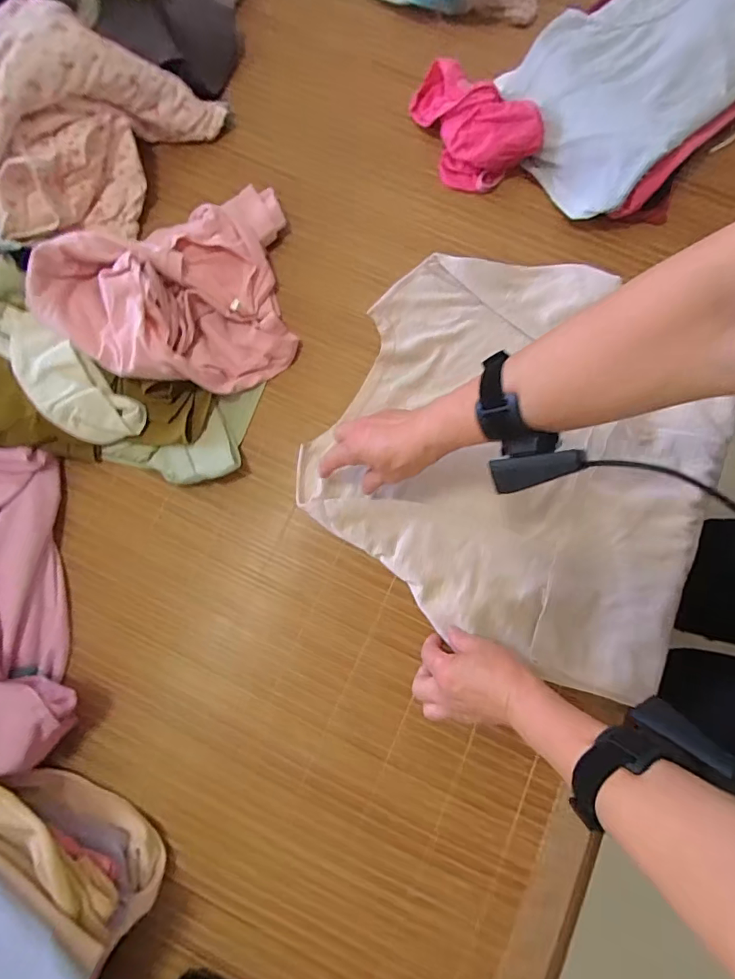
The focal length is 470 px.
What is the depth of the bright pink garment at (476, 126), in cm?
61.7
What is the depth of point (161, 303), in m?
0.50
